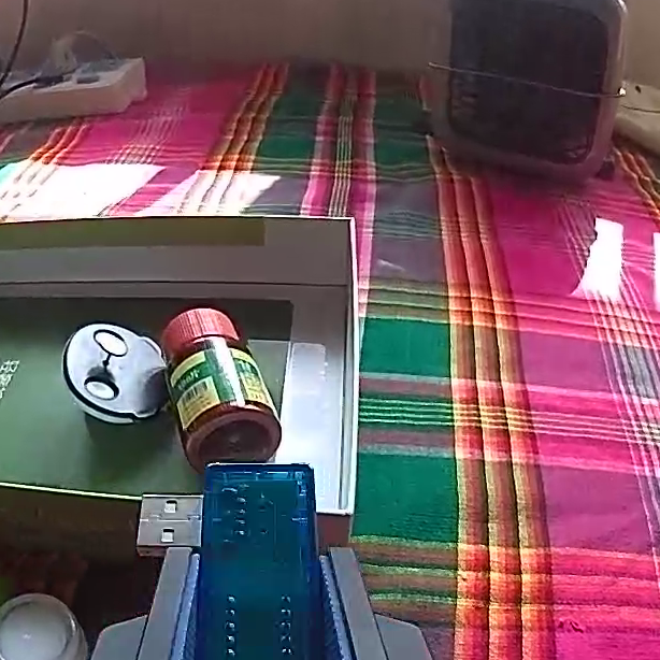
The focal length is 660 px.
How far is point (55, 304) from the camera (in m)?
0.294
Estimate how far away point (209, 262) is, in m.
0.290
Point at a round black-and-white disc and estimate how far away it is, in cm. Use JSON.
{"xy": [109, 372], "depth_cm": 23.4}
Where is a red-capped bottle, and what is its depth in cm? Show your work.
Location: (221, 388)
Endpoints: (170, 400), (262, 376)
Span in the image = √((262 - 170)² + (400 - 376)²) = 95 px
Physical span ≈ 3.0 cm
Depth = focal length · physical span / span in the image = 660 · 3.0 / 95 = 20.8 cm
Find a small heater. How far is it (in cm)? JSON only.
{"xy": [531, 66], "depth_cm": 32.6}
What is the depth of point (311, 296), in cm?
28.6
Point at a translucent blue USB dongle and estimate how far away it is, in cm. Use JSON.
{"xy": [259, 598], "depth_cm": 11.3}
